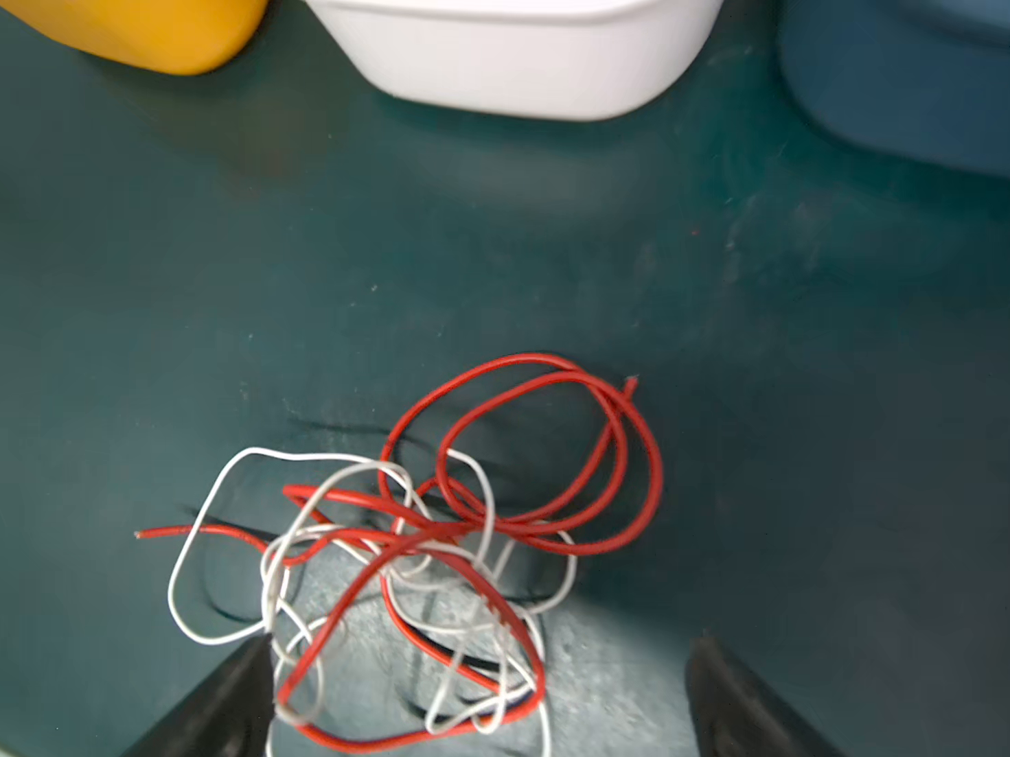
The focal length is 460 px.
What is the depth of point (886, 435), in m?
0.146
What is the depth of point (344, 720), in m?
0.178
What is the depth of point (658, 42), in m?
0.133
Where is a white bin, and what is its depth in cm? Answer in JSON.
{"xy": [529, 58], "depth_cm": 13.8}
